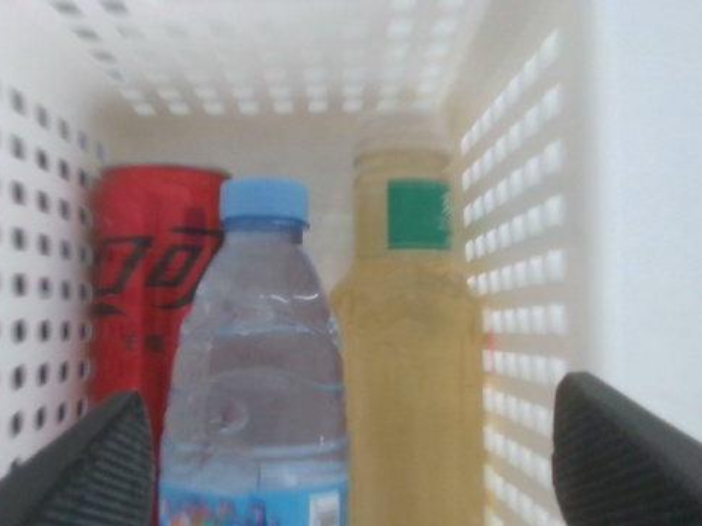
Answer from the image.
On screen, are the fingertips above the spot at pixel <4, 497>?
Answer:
Yes.
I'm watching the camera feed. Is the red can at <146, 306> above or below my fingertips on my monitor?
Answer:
Above.
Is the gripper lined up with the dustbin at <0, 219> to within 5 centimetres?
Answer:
No.
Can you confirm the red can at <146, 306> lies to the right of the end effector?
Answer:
No.
